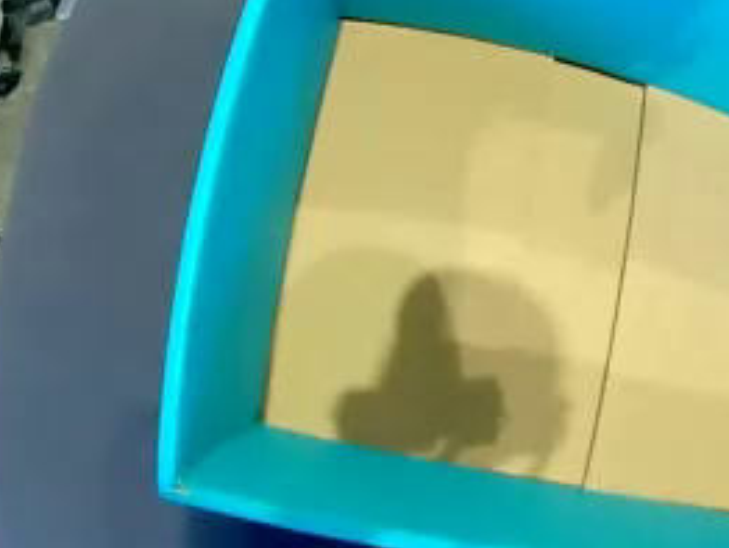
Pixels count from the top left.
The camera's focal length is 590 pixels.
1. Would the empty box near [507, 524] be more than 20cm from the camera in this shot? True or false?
true
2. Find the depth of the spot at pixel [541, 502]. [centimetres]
28.9
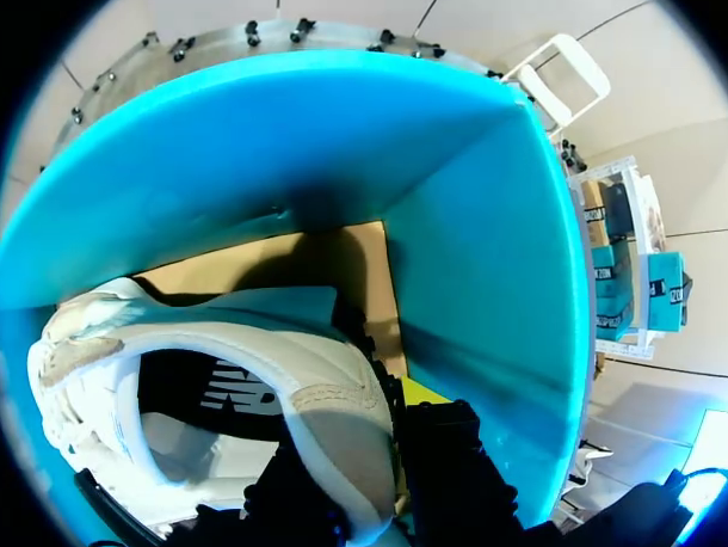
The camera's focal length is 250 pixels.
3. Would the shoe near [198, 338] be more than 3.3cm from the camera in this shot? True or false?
true
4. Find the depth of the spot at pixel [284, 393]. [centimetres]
6.3
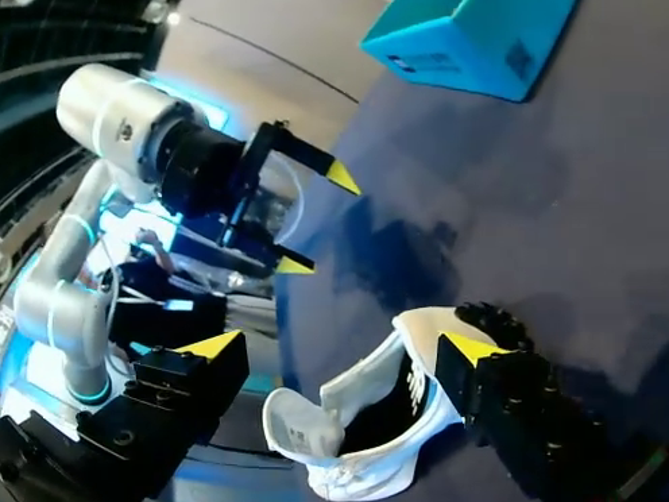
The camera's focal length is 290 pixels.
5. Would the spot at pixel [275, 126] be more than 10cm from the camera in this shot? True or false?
true
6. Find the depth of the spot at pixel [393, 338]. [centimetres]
21.9
